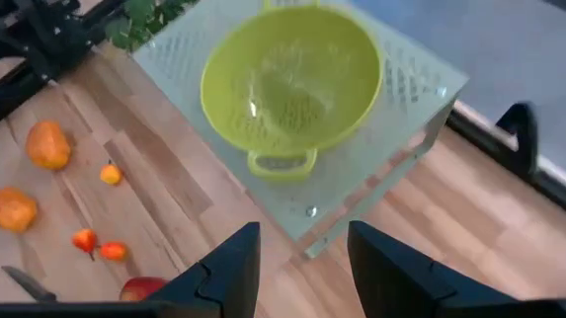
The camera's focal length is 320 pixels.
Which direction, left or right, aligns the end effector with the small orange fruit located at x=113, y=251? left
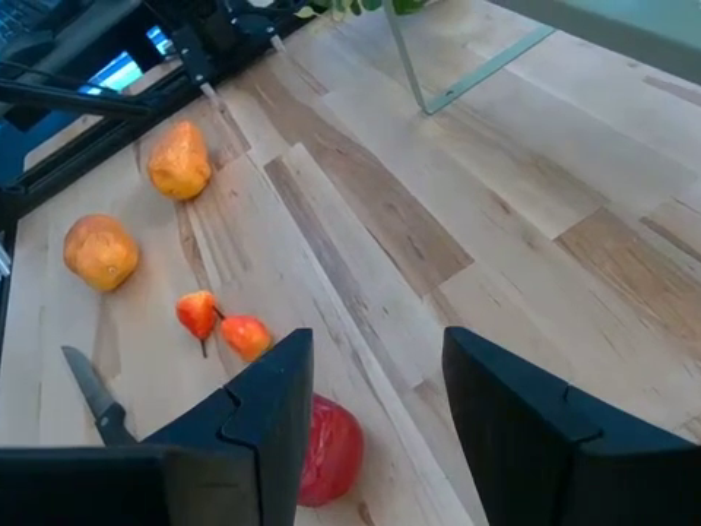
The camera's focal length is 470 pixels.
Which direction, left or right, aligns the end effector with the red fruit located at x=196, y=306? left
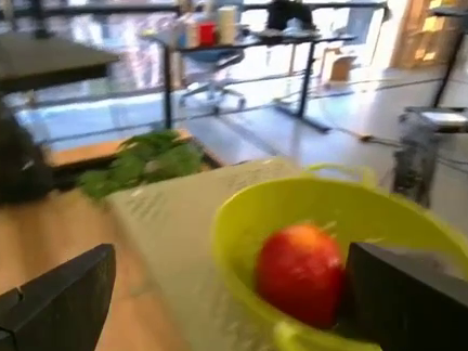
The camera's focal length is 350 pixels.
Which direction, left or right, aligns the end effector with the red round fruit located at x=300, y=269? right
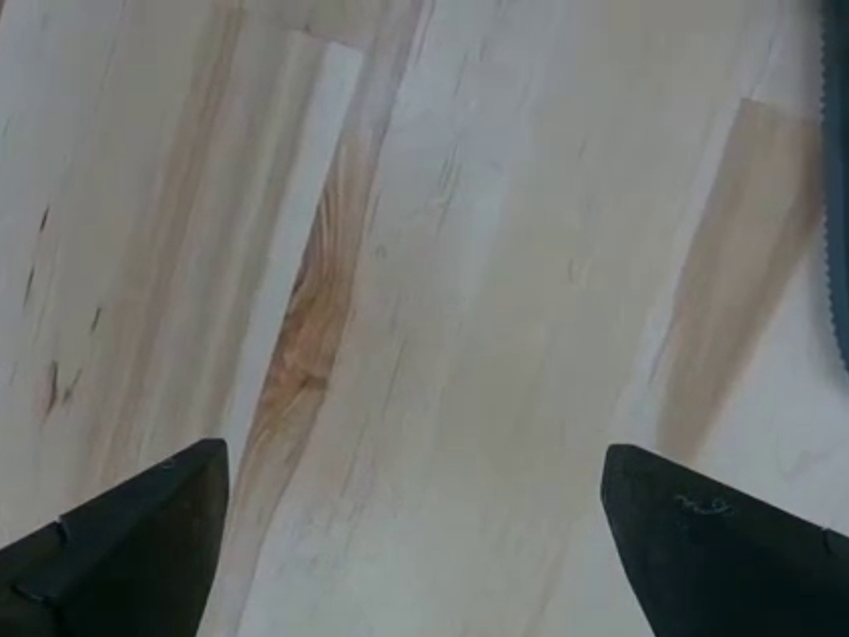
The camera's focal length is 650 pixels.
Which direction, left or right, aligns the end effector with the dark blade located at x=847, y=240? right
